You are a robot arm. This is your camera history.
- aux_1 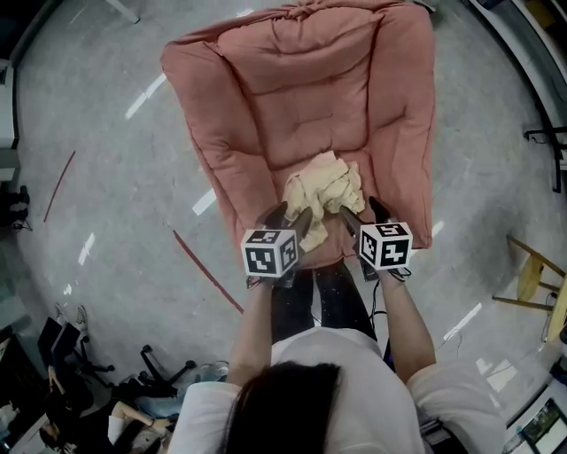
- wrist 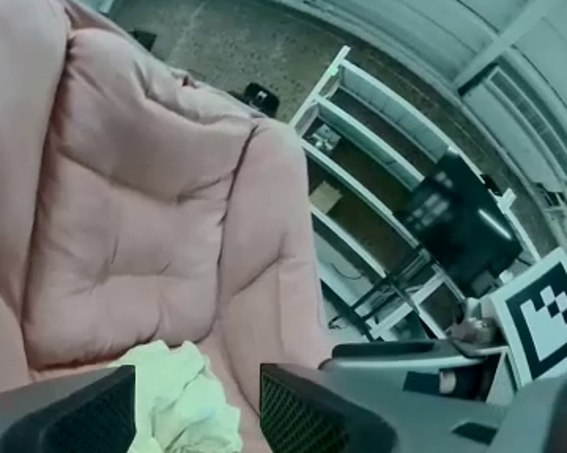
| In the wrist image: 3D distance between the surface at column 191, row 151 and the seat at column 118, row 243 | 0.19 m |
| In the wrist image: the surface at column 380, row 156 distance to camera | 2.61 m |
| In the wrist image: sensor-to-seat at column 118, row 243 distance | 0.29 m |
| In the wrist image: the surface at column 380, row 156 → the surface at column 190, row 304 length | 2.68 m |
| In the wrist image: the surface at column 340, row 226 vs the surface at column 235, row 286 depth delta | 2.39 m |
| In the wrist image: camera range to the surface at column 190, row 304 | 0.40 m |
